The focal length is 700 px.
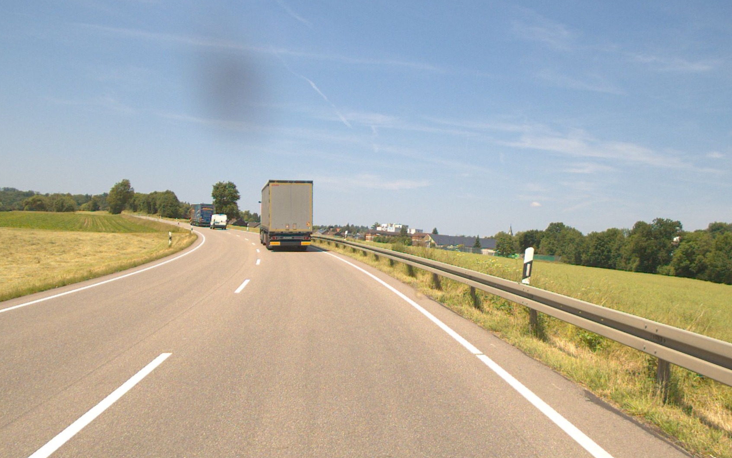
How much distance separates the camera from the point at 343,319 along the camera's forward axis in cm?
1174

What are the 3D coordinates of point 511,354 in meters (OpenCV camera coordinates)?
(1.80, 1.48, 8.61)

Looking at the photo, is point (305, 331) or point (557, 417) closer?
point (557, 417)

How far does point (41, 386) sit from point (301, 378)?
8.27 feet

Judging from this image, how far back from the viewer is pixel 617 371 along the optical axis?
23.3 feet

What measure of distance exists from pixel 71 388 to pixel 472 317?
706cm

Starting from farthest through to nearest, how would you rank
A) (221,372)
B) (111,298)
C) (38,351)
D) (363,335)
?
(111,298), (363,335), (38,351), (221,372)

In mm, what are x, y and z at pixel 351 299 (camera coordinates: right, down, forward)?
(-324, 1449, 15107)

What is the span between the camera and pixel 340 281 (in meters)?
20.0

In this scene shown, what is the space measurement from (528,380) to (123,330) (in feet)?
20.6

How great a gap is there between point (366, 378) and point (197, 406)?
6.21 feet

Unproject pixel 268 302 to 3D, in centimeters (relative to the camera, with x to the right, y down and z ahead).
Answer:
(-201, 144, 1432)

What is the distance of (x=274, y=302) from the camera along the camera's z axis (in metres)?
14.4

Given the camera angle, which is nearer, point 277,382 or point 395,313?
point 277,382

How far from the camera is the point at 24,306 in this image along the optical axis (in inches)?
527

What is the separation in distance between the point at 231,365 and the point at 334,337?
7.89ft

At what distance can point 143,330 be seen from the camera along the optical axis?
10.4 m

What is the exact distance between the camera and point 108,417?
222 inches

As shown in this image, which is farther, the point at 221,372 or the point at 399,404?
the point at 221,372

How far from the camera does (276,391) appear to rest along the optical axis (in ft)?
21.9

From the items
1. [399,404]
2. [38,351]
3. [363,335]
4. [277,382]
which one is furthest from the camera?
[363,335]

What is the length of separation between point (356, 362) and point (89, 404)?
3.07m

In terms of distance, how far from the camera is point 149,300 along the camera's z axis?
48.5 ft
